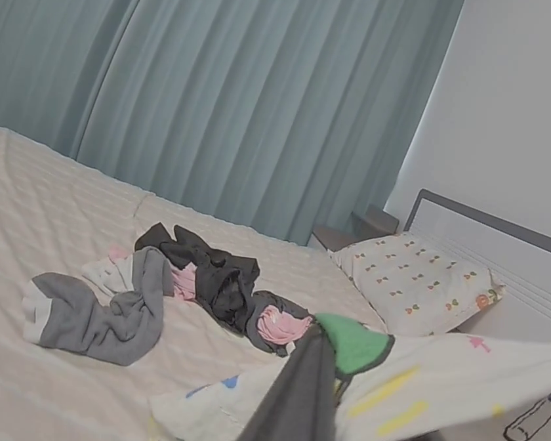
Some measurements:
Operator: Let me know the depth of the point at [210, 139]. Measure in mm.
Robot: It's about 1683 millimetres away.
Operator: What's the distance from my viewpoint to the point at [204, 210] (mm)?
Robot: I'd say 1785 millimetres.
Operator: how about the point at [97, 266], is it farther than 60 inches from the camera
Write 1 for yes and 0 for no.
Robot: 0
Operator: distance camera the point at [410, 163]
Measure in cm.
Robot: Close to 180.8 centimetres.
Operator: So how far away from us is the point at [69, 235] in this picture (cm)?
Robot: 84.2 centimetres or so.
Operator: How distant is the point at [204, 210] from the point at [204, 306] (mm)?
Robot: 1040 millimetres or so.
